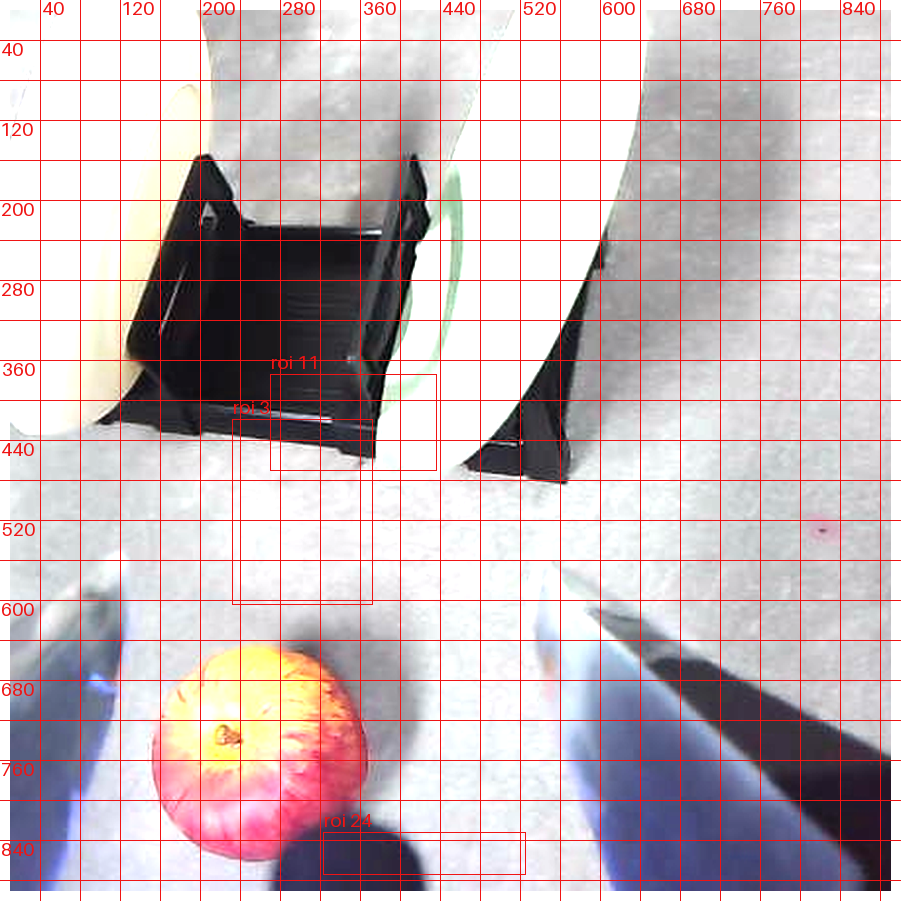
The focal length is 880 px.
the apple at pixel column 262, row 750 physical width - 7 cm
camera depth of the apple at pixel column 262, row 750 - 29 cm
